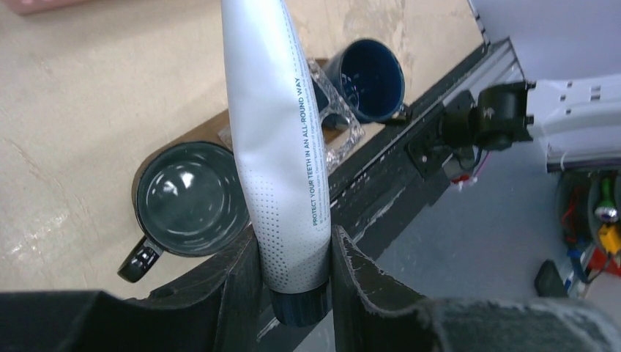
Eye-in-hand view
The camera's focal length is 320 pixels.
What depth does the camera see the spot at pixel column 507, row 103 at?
From the lens, the spot at pixel column 507, row 103 is about 416 millimetres away.
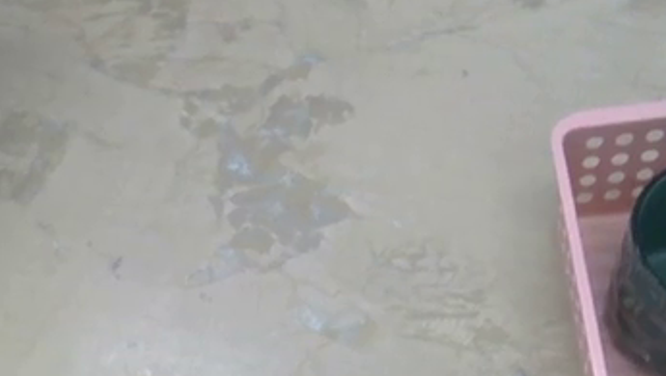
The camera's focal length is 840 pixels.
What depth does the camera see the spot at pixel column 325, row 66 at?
From the lens, the spot at pixel column 325, row 66 is about 627 millimetres away.
